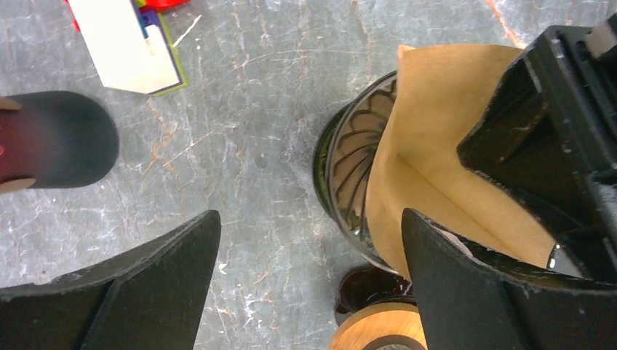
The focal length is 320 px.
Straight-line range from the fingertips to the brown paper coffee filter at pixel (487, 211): 8.9 cm.
